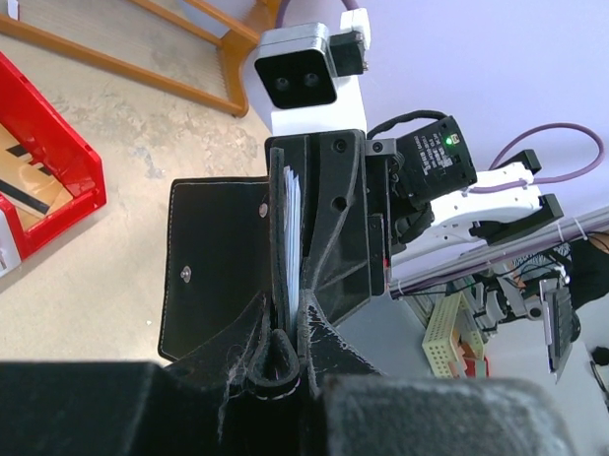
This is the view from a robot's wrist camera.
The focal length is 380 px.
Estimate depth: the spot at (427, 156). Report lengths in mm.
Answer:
283 millimetres.
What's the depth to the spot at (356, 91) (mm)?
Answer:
Close to 231 millimetres.
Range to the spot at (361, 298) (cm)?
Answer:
That's 22.3 centimetres.
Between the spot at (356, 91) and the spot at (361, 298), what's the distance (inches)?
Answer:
It comes to 4.9 inches.
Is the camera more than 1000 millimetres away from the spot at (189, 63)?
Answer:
No
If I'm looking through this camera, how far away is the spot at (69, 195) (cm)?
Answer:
Somewhere near 46.7 centimetres.
